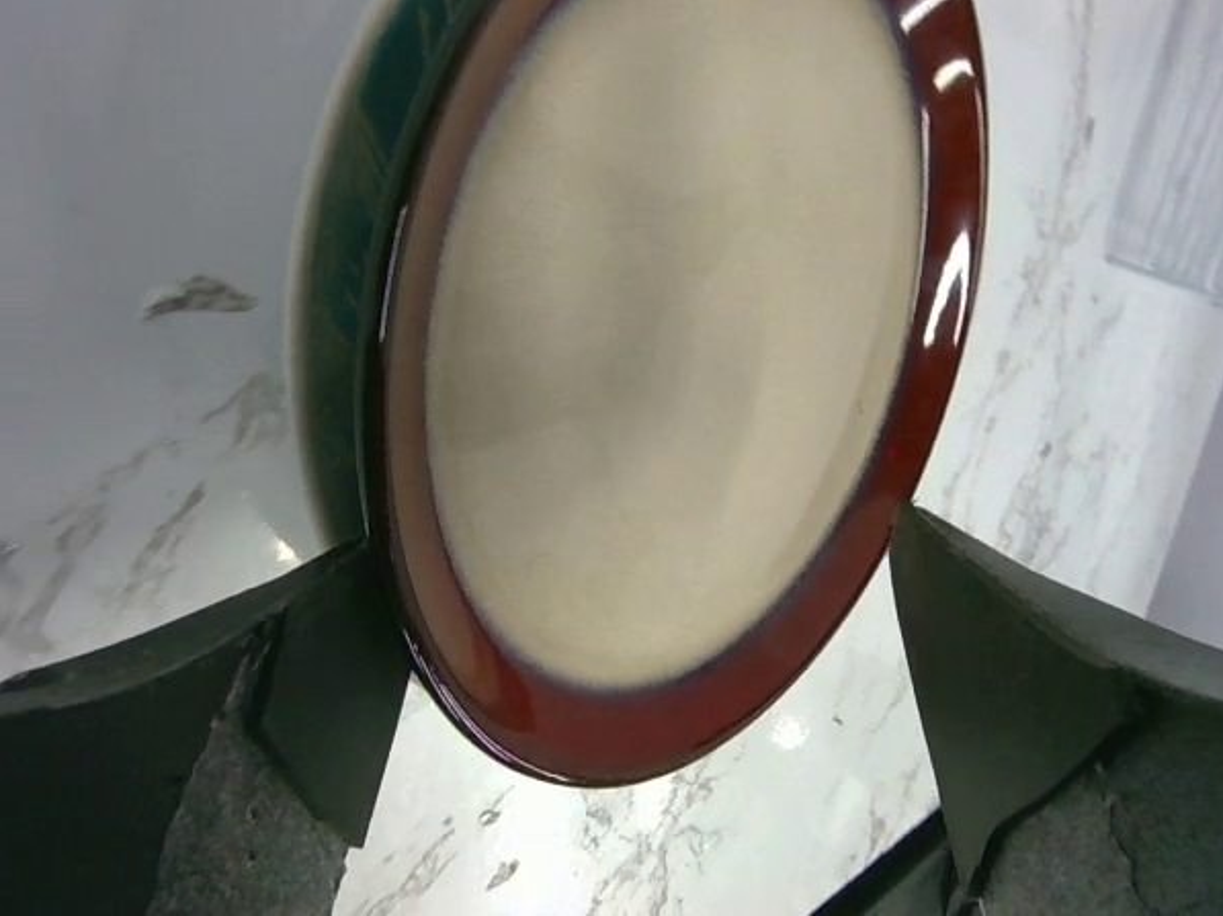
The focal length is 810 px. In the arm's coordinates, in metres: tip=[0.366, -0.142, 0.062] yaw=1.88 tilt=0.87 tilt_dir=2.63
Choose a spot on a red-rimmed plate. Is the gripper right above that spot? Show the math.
Red-rimmed plate: pixel (531, 607)
Where the gripper would land: (536, 468)
Error right in the image ≈ -0.005 m
Error up in the image ≈ -0.032 m
Image right, in the arm's axes = (cos(yaw), sin(yaw)) = (cos(1.88), sin(1.88)) = (-0.304, 0.953)
Image up, in the arm's axes = (-sin(yaw), cos(yaw)) = (-0.953, -0.304)
Move = error right × image right + error up × image up = -0.005 × (-0.304, 0.953) + (-0.032) × (-0.953, -0.304) = (0.032, 0.005) m
Target = tip + move = (0.366, -0.142) + (0.032, 0.005) = (0.398, -0.137) m
Distance to move = √(0.032² + 0.005²) = 0.032 m
Lined up (within 0.02 m)? 0.032 ≥ 0.02, so no
